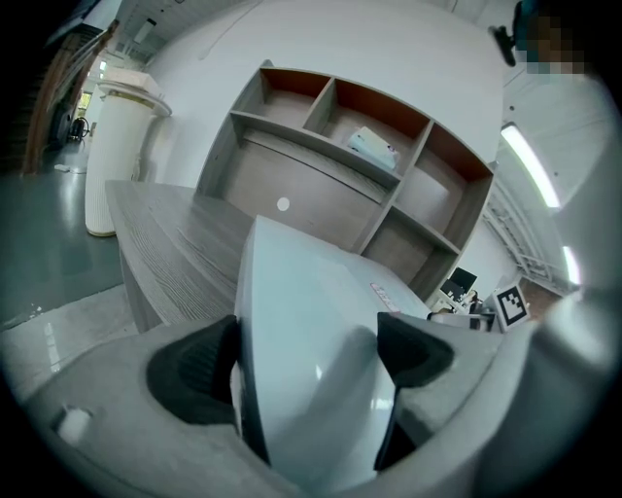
If I drew a straight line from the surface at (422,263) to the surface at (431,253), how long would it be? I need it in cm. Roughly 4.6 cm
How far away does the surface at (206,179) sit from the point where this was shot? I need it in cm. Roughly 47.6 cm
Depth check: which is nearer the camera, the surface at (412,227) or the surface at (385,366)? The surface at (385,366)
Is the surface at (422,263) further back in the scene than the surface at (443,302)? Return a boolean. False
Checking: how far is the surface at (431,253) from my camera right now? I need it in cm. Roughly 43.2 cm
How far from the surface at (443,302) is the surface at (412,227)? I need it in cm. Roughly 364.4 cm
